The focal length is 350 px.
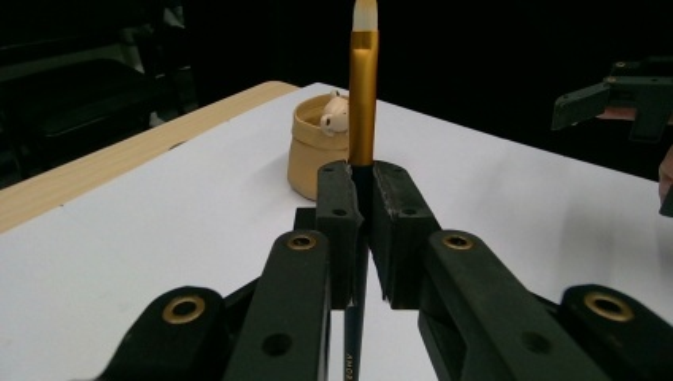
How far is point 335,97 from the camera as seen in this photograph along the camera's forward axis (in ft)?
0.917

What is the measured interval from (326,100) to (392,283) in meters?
0.286

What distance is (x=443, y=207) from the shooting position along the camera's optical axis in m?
0.338

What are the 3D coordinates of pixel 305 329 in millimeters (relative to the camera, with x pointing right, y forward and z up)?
(-5, 50, -20)

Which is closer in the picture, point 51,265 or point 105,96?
point 51,265

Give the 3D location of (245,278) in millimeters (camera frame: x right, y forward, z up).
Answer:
(-69, 259, -66)

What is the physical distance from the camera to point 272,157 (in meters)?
0.386

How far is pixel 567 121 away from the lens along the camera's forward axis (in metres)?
0.261

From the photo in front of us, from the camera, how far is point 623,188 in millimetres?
384

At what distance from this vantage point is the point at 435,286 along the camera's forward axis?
7.5cm

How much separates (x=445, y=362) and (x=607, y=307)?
0.100 ft

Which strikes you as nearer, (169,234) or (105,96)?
(169,234)

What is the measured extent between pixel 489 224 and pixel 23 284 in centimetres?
37.6

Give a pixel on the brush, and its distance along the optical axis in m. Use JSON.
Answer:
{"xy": [362, 96], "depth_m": 0.086}

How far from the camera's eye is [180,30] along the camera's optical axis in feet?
4.792

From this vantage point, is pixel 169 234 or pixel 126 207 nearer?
pixel 169 234

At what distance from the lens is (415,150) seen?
419mm

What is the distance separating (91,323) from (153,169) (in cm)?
17.5
